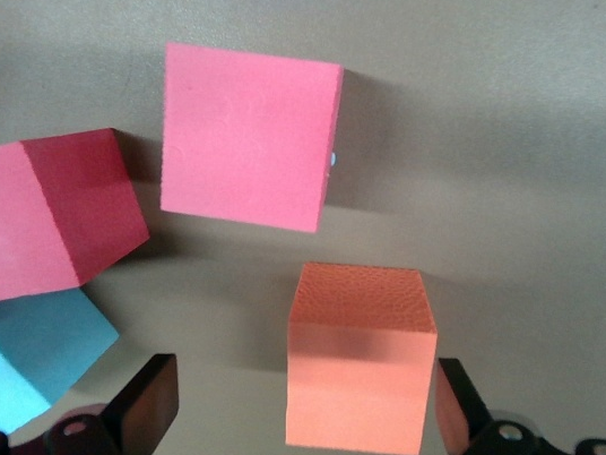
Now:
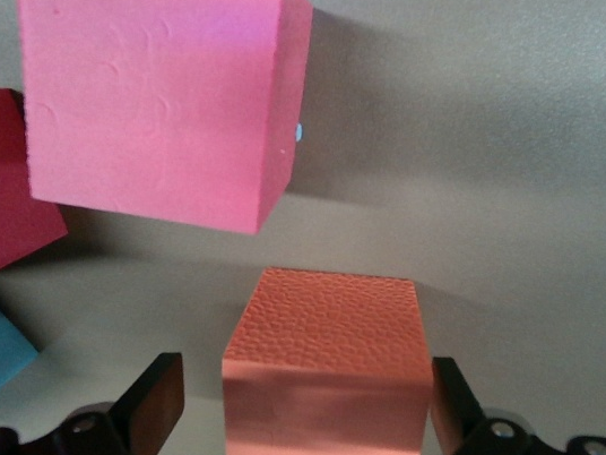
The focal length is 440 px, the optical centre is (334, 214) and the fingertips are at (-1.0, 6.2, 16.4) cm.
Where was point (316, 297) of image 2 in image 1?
[347, 282]
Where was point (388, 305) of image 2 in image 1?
[401, 287]
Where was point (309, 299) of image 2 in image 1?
[342, 283]
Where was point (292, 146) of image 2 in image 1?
[329, 170]
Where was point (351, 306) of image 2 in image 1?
[374, 288]
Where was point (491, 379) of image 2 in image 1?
[480, 349]
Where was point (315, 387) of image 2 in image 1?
[354, 341]
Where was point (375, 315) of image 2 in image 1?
[393, 294]
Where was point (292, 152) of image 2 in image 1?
[328, 174]
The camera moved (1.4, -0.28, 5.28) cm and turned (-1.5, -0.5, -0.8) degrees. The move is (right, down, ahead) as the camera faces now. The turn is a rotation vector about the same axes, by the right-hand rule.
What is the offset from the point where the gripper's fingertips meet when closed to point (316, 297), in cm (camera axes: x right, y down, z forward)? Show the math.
In image 1: (347, 282)
Lens distortion: small
With the camera's turn undone = (347, 282) rotated by (1.5, 0.5, 0.8) degrees = (350, 270)
Parallax in x = 350 - 316 = 34 px
Pixels from centre = 350 - 334 = 16 px
Depth = (focal length * move right - pixels from centre * move ahead) / parallax = (440 * 1.4 - 16 * 5.28) / 34 = (616 - 84.48) / 34 = 531.52 / 34 = 15.6 cm
Right of the camera = (x - centre x) * depth / focal length = (316 - 334) * 15.6 / 440 = -0.6 cm
Down from the camera = (y - centre y) * depth / focal length = (297 - 214) * 15.6 / 440 = 2.9 cm
Offset = (right, down, depth) - fingertips = (-0.6, 2.9, 15.6) - (-1.0, 6.2, 16.4) = (0.4, -3.3, -0.8) cm
Is that point where the fingertips would close? no
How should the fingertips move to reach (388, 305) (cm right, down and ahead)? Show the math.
In image 1: (401, 287)
Lens distortion: small
With the camera's turn undone = (401, 287) rotated by (1.5, 0.5, 0.8) degrees = (404, 276)
Parallax in y = 276 - 305 = -29 px
Pixels from centre = 276 - 214 = 62 px
Depth = (focal length * move down - pixels from centre * move ahead) / parallax = (440 * (-0.28) - 62 * 5.28) / (-29) = (-123.2 - 327.36) / (-29) = -450.56 / (-29) = 15.5 cm
Right of the camera = (x - centre x) * depth / focal length = (388 - 334) * 15.5 / 440 = 1.9 cm
Down from the camera = (y - centre y) * depth / focal length = (305 - 214) * 15.5 / 440 = 3.2 cm
Offset = (right, down, depth) - fingertips = (1.9, 3.2, 15.5) - (-1.0, 6.2, 16.4) = (2.9, -3.0, -0.9) cm
Is that point where the fingertips would close? no
